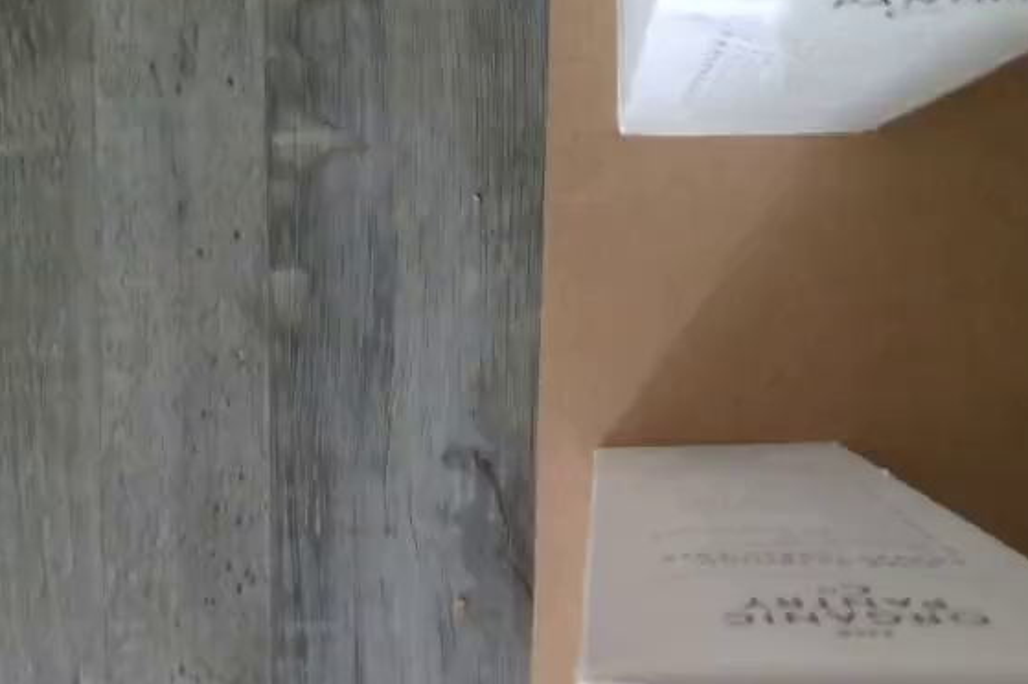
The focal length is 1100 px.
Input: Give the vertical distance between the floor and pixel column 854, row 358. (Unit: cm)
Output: 7.6 centimetres.
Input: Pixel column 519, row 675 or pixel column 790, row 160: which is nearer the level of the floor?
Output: Pixel column 519, row 675.
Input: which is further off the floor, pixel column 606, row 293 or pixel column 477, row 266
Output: Pixel column 606, row 293.
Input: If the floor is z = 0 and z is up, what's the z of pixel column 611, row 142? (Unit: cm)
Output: 7.2 centimetres.
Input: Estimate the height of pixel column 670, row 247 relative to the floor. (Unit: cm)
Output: 7.3 centimetres.
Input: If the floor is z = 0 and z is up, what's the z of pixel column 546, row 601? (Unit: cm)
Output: 7.2 centimetres.
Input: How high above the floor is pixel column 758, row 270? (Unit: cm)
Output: 7.4 centimetres.
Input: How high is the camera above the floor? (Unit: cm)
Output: 36.6 centimetres.
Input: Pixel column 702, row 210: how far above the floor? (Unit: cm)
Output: 7.3 centimetres.
